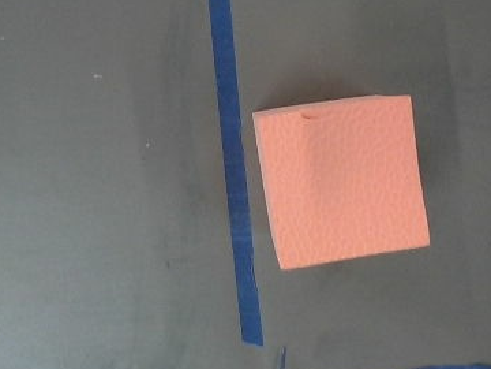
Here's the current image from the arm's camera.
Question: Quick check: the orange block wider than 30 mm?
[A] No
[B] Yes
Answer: B

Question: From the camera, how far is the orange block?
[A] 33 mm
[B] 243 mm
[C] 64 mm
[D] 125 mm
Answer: B

